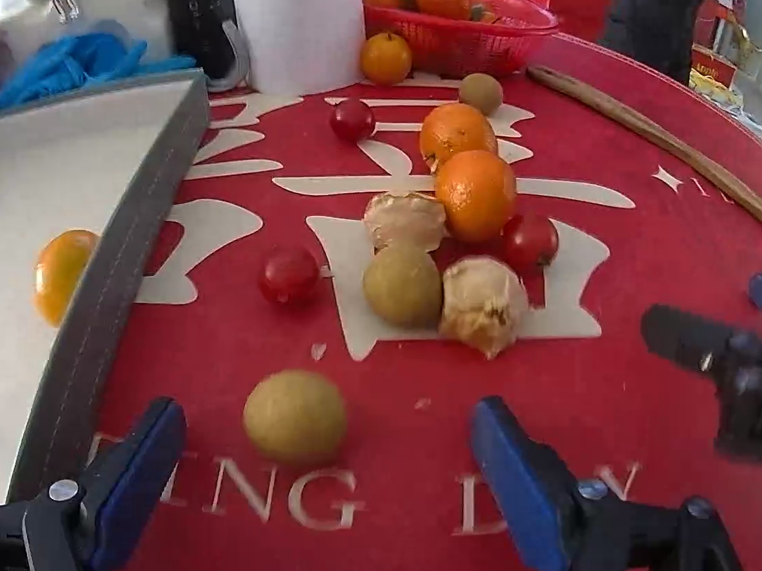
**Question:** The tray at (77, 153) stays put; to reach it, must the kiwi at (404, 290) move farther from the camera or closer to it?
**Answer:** farther

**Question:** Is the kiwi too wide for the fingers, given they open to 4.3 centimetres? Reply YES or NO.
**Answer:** NO

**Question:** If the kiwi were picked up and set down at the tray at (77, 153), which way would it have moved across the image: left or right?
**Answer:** left

